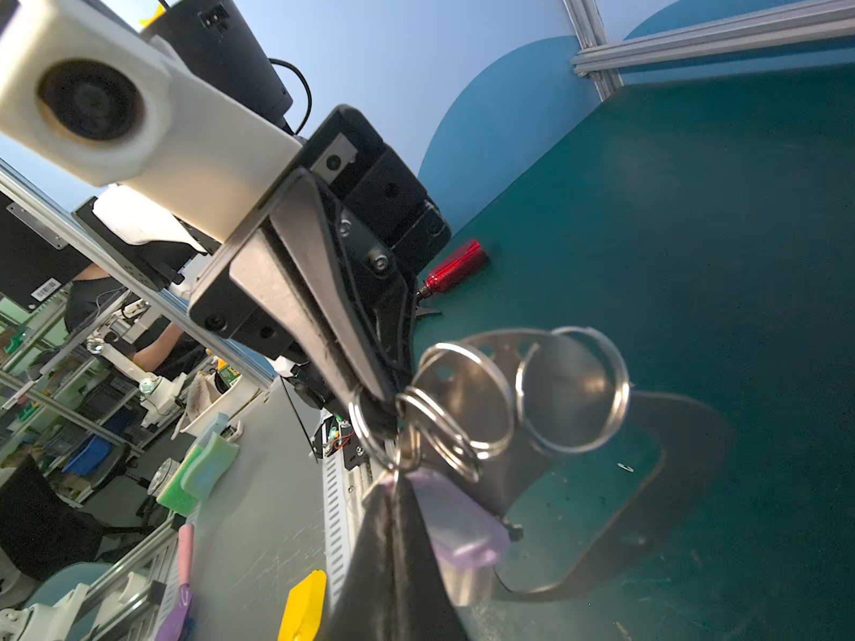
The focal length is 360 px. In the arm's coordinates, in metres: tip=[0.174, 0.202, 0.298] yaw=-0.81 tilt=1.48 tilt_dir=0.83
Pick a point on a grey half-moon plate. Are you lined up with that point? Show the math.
Grey half-moon plate: pixel (590, 533)
Going straight down, the gripper lands: below the image
Gap right in the image ≈ 0.006 m
Gap up in the image ≈ 0.098 m
Image right, in the arm's axes = (cos(yaw), sin(yaw)) = (cos(-0.81), sin(-0.81)) = (0.689, -0.724)
Image up, in the arm's axes = (-sin(yaw), cos(yaw)) = (0.724, 0.689)
Move = gap right × image right + gap up × image up = 0.006 × (0.689, -0.724) + 0.098 × (0.724, 0.689) = (0.075, 0.063) m
Goal = tip + move = (0.174, 0.202) + (0.075, 0.063) = (0.249, 0.265) m
Distance to move = √(0.075² + 0.063²) = 0.098 m
Lined up (within 0.02 m)? 0.098 ≥ 0.02, so no
